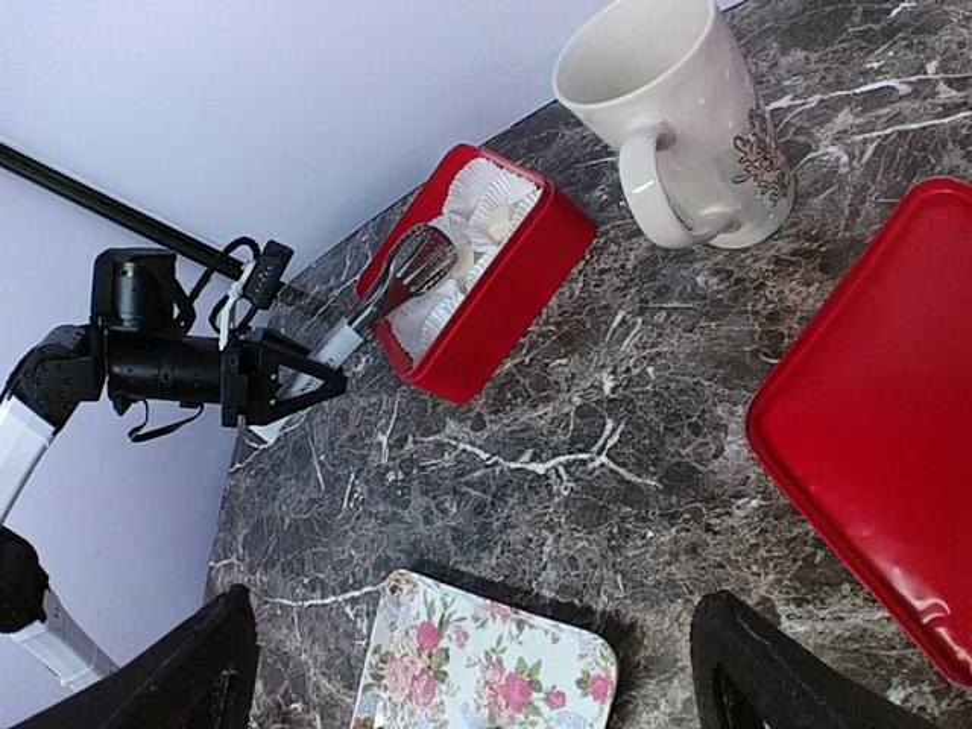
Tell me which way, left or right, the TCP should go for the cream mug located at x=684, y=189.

right

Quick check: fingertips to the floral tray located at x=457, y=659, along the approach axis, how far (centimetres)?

13.7

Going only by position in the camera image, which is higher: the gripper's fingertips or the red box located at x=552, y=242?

the red box located at x=552, y=242

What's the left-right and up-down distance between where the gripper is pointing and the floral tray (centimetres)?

1.1 left, 22.9 down

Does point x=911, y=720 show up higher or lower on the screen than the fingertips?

lower

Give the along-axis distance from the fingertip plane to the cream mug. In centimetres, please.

18.5

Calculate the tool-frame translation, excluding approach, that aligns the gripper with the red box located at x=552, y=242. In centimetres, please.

5.5 right, 1.1 up

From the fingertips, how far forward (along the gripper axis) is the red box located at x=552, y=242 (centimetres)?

30.0

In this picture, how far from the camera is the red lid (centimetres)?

19.6

